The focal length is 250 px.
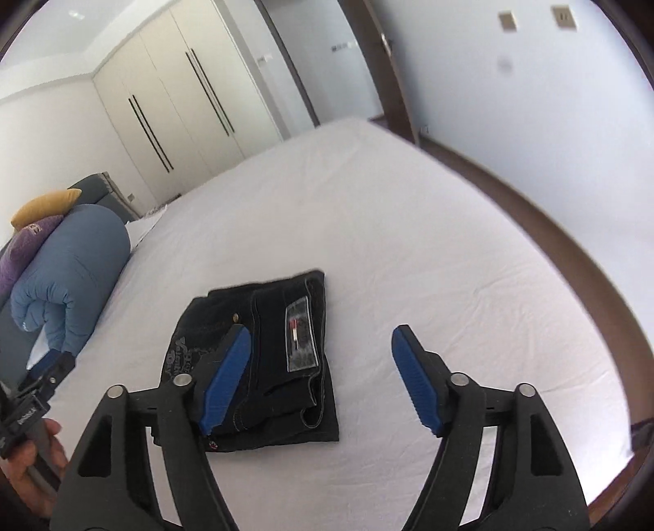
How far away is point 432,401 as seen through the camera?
0.07m

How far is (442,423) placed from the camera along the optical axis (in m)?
0.06

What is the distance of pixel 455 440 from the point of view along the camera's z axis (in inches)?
2.01

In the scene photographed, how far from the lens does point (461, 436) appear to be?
0.05 m

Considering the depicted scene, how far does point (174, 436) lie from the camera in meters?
0.05

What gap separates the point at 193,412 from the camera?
6.5 centimetres
